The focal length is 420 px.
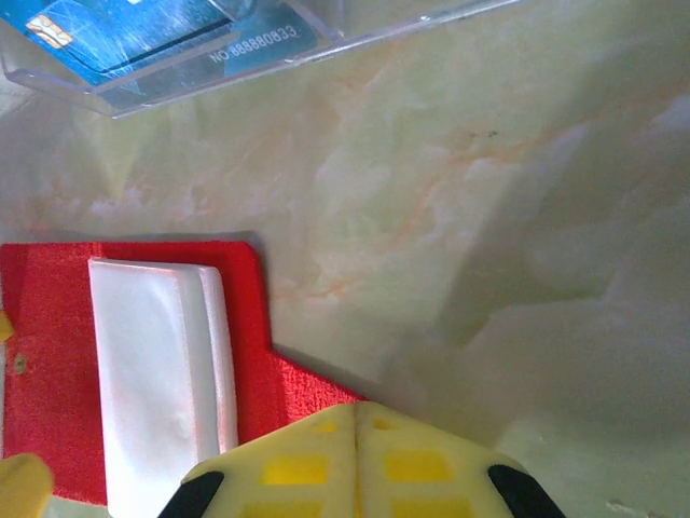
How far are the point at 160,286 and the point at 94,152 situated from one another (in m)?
0.07

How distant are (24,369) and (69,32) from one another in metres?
0.15

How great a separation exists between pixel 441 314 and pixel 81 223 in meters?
0.15

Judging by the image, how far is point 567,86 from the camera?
0.231 feet

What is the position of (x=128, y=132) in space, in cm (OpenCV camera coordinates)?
(-7.6, -4.4, 14.4)

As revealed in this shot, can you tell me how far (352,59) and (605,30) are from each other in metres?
0.05

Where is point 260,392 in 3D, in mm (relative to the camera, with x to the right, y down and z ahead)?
(-24, 36, 114)

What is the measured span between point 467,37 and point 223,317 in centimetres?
8.9

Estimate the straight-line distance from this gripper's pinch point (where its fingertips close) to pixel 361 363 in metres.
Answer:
0.01

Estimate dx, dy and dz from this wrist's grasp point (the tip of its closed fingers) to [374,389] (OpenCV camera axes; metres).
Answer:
(0.004, -0.006, 0.005)

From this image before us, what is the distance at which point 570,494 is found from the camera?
0.08 meters

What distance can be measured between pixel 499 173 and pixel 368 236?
0.03 m

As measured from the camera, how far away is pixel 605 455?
0.07 meters

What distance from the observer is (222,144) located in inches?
4.66

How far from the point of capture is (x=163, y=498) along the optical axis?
13.0 centimetres

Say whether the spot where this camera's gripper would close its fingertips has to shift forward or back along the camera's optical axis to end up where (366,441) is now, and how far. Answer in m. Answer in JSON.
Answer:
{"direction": "back", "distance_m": 0.020}

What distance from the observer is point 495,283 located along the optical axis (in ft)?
0.26

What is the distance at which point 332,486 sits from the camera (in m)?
0.06

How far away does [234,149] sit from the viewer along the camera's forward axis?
0.12 m

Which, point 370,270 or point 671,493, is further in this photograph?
point 370,270

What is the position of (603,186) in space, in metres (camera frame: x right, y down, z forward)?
(0.042, -0.012, 0.069)

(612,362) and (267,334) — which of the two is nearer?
(612,362)

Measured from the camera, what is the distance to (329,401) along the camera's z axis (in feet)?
0.34

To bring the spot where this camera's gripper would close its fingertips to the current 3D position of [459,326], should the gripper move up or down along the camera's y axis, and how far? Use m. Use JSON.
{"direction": "up", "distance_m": 0.023}
